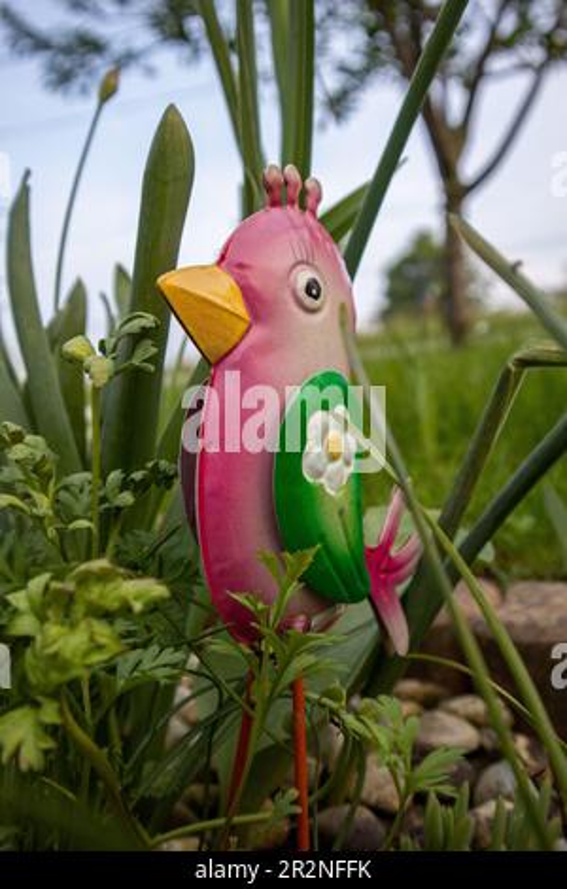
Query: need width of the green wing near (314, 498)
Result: ~2.6 cm
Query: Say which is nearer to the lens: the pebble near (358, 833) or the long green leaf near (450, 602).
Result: The long green leaf
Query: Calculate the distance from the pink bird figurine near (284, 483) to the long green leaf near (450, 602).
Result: ~8.9 cm
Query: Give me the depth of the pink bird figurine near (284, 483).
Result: ~50.8 cm
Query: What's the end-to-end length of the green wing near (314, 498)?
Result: ~6.6 cm
